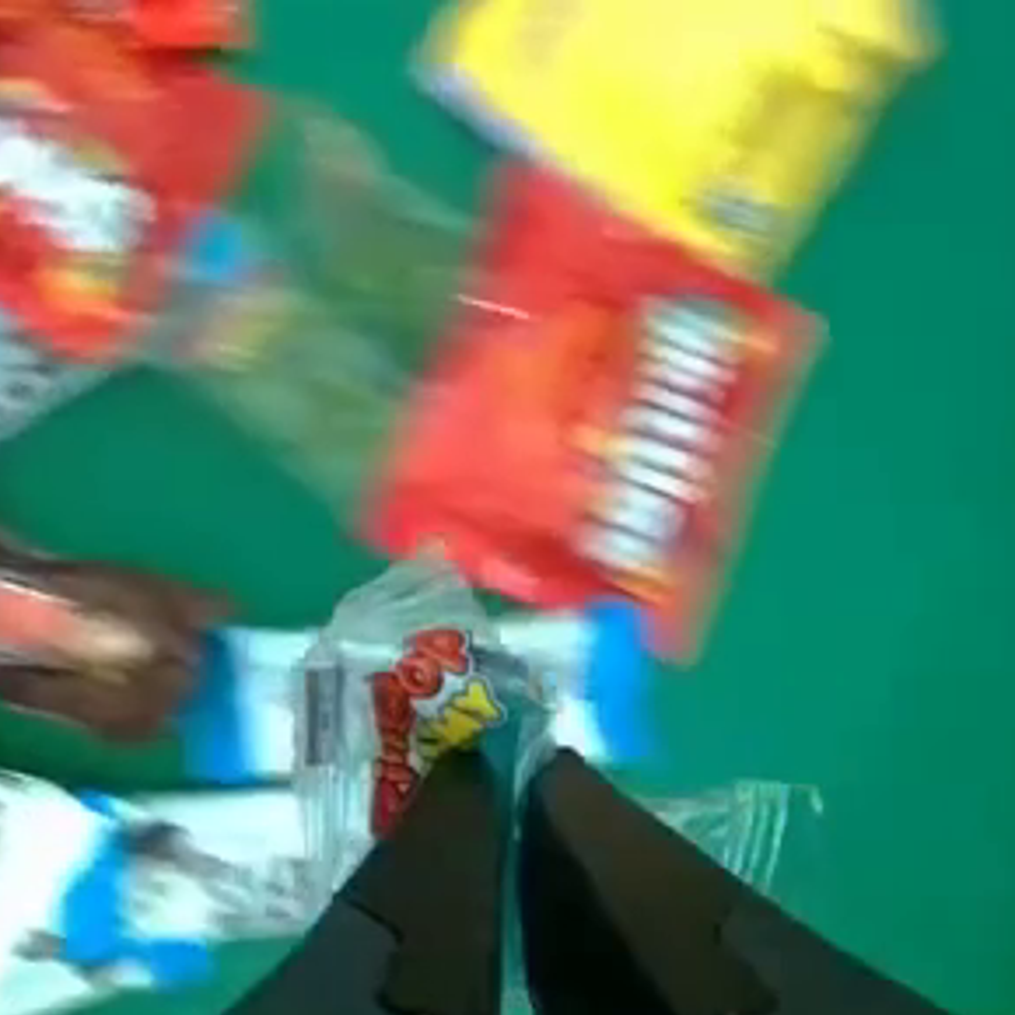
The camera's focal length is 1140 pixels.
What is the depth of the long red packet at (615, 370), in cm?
23.7
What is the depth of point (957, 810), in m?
0.256
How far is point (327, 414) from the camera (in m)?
0.226
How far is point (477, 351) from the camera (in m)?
0.226
